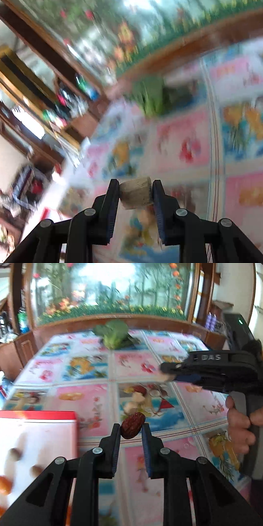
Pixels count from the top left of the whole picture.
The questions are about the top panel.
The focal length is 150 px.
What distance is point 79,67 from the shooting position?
4.274 feet

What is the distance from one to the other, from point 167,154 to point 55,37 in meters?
1.56

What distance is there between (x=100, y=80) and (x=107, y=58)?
266 millimetres

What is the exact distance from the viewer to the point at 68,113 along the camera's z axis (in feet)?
5.41

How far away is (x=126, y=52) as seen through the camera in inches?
44.96

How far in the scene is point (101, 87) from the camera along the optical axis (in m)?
1.44

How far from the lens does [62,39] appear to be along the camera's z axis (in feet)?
3.80

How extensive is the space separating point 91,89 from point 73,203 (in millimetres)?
1265

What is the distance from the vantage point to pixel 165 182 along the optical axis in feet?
0.69

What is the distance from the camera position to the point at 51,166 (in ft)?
11.51

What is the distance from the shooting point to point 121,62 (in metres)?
1.22

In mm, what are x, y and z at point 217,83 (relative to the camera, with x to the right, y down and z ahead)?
(186, -109, 280)

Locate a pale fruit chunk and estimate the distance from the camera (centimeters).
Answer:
(136,193), 10.1 centimeters

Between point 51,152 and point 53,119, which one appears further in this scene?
point 51,152

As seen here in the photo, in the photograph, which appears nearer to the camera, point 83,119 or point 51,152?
point 83,119

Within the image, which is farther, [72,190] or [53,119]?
[53,119]

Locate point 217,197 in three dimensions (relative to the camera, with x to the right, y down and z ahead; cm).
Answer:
(10.0, 7.5, 14.2)

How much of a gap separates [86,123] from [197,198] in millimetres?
1552
